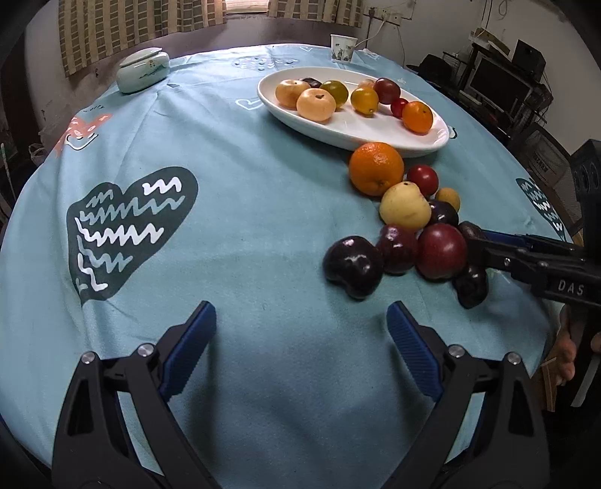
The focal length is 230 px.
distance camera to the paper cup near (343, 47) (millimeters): 435
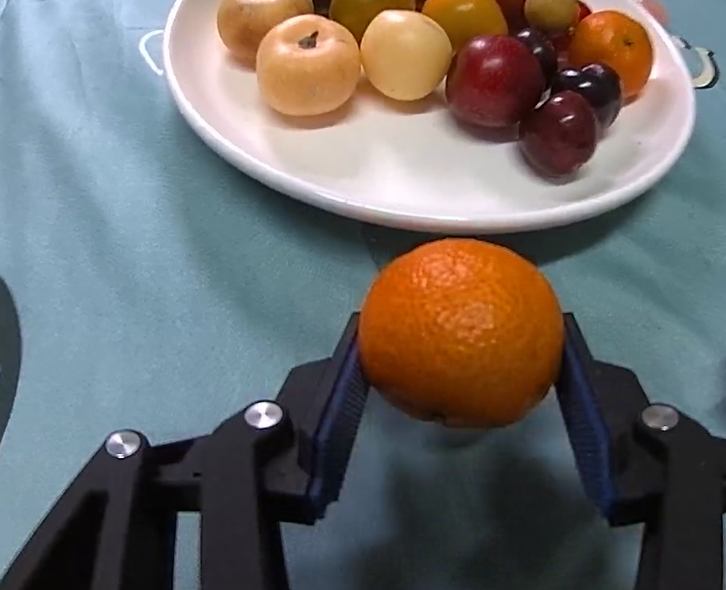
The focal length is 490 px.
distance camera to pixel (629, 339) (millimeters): 152
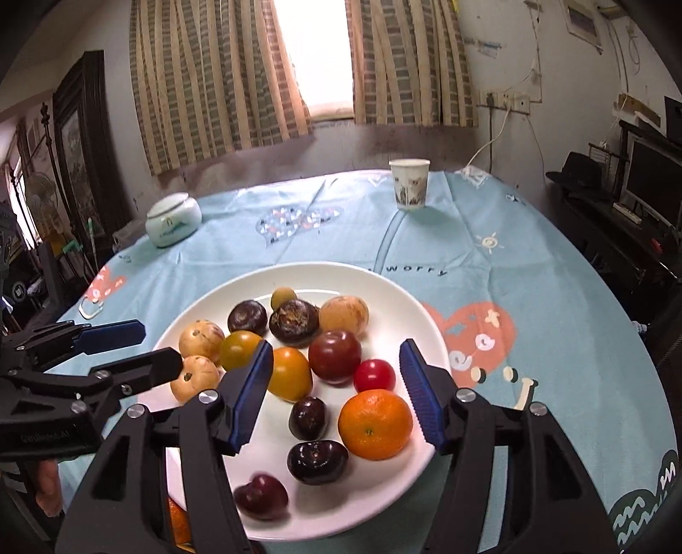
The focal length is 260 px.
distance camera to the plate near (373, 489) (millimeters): 113
